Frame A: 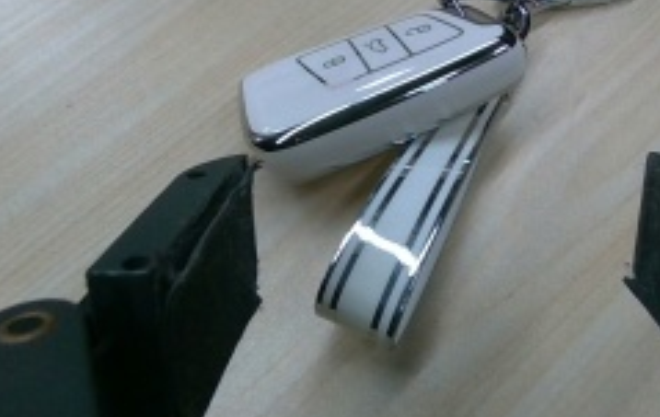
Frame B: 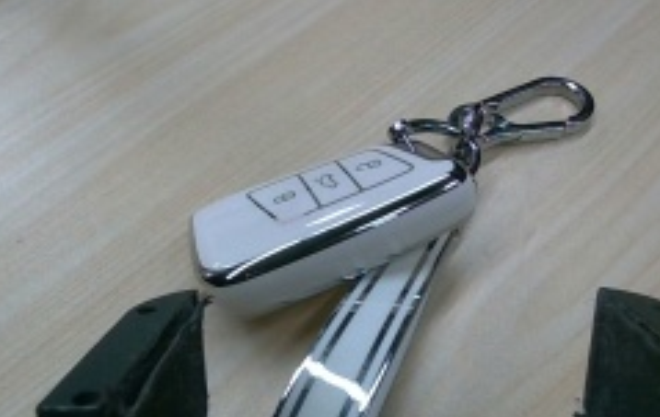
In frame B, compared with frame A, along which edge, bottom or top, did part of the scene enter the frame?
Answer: top
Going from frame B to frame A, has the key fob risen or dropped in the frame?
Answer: risen
